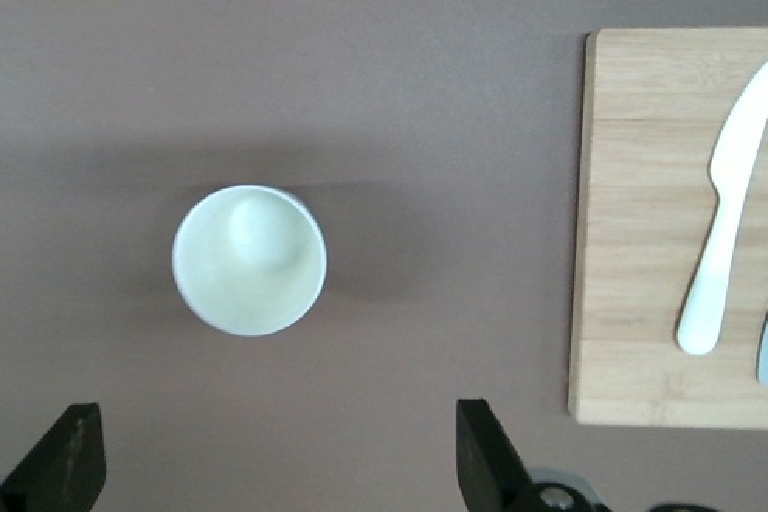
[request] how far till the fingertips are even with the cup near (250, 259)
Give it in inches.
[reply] 8.4 in
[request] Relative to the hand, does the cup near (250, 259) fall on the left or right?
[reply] left
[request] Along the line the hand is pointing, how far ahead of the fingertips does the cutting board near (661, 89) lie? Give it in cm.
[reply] 18.6 cm
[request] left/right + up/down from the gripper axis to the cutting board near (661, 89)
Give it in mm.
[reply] right 208 mm, up 98 mm
